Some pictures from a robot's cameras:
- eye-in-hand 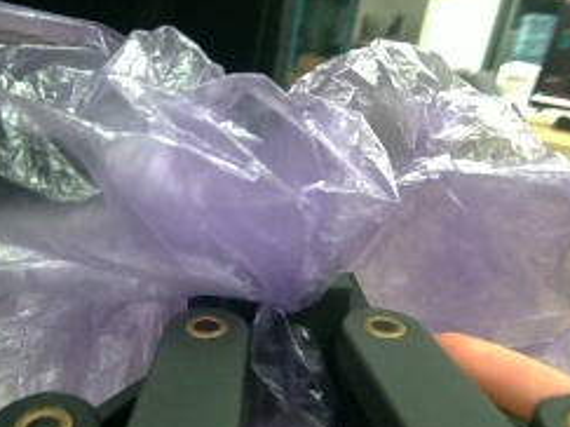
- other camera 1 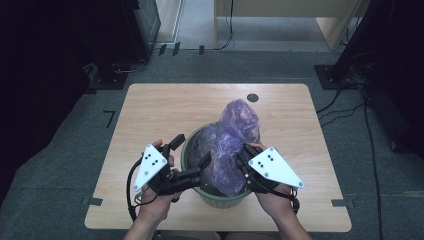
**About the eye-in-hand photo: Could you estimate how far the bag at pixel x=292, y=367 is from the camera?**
3.2 in, roughly.

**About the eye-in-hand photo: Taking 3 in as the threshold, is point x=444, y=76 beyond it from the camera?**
Yes.

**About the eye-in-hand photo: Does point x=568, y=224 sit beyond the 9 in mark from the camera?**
No.

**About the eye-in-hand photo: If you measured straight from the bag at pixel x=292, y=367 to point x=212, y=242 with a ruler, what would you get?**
Roughly 0.9 in in a straight line.

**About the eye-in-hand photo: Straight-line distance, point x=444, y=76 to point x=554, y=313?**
The distance is about 2.4 in.

